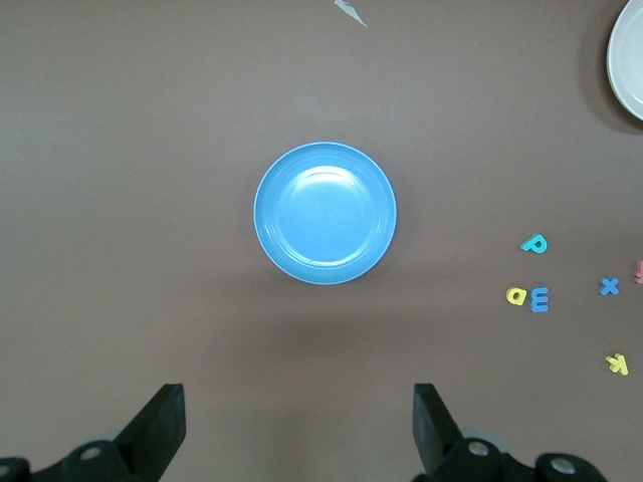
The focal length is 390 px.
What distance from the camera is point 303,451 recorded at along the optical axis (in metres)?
0.616

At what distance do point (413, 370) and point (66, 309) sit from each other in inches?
21.21

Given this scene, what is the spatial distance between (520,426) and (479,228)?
31.9cm

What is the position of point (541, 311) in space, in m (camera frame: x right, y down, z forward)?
(0.321, 0.099, 0.573)

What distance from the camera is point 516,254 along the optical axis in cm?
56.1

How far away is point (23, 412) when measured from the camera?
620mm

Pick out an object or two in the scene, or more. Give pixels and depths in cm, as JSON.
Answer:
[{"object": "blue plate", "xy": [324, 213], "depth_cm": 55.5}]

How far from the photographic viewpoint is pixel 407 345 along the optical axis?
0.585m

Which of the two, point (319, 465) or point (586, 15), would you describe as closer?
point (586, 15)

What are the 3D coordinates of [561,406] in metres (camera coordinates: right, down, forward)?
(0.364, 0.248, 0.594)

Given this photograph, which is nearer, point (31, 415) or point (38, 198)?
point (38, 198)

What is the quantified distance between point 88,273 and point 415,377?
0.519 meters

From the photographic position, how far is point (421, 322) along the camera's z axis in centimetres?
58.0

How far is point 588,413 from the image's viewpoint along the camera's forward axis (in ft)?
1.949

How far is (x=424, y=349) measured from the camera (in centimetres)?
58.6

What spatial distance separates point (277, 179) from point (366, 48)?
213mm

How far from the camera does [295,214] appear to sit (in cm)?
55.6
